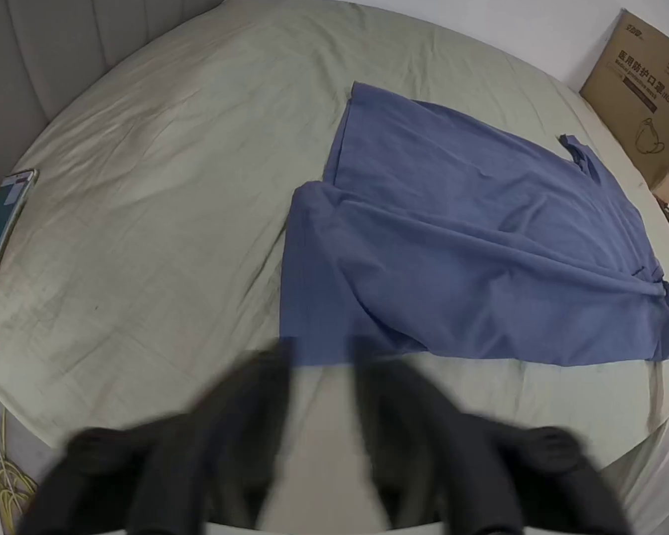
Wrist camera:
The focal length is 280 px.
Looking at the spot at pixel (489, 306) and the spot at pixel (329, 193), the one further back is the spot at pixel (329, 193).
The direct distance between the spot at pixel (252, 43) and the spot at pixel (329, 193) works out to 15.8 inches.
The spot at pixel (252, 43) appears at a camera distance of 15.5 inches.
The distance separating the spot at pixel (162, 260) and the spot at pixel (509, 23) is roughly 48.5 inches.
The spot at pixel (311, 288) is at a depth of 7.8 inches.
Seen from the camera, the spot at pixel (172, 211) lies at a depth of 8.5 inches.
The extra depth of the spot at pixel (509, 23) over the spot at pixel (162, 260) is 16.9 inches.
